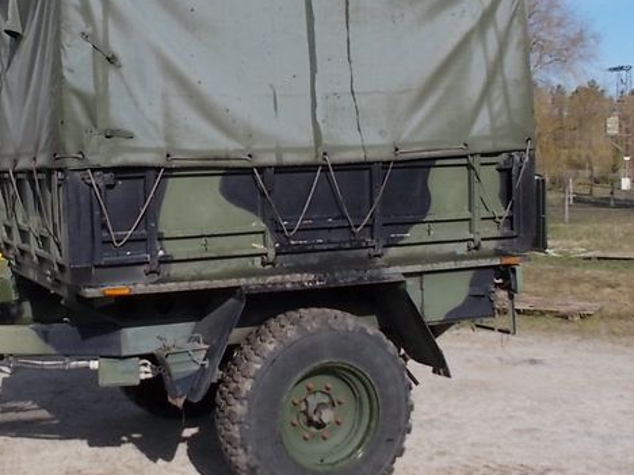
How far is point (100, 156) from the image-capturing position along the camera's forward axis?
14.3 feet

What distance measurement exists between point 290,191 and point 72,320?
1.57 m

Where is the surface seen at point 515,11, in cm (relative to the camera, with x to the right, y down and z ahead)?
(120, -139, 566)

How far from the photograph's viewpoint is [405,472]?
5.57 meters

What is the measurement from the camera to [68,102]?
4.34m

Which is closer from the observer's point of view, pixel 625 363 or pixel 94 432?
pixel 94 432

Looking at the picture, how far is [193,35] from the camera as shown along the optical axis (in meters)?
4.66

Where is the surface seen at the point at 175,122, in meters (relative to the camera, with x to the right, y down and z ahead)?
(-0.73, -0.60, 4.58)

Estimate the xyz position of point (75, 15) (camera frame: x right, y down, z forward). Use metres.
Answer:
(-1.21, -1.12, 4.36)

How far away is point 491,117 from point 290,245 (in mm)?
1545

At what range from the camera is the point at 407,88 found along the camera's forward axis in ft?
17.1

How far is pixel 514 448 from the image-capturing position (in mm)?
6152

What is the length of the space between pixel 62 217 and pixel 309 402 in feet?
5.52

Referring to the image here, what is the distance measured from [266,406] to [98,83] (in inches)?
74.6

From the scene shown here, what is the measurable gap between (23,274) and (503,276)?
291 centimetres

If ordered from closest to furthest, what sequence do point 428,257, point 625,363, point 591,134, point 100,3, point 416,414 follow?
1. point 100,3
2. point 428,257
3. point 416,414
4. point 625,363
5. point 591,134

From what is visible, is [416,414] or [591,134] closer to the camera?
[416,414]

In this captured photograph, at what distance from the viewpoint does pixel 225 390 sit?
15.8 ft

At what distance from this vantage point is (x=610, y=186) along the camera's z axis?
164 feet

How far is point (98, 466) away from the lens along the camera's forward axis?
5.44 m

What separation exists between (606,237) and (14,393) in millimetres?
17824

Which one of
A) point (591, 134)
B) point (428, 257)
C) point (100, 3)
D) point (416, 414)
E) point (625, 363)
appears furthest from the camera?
point (591, 134)

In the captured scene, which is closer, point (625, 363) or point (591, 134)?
point (625, 363)
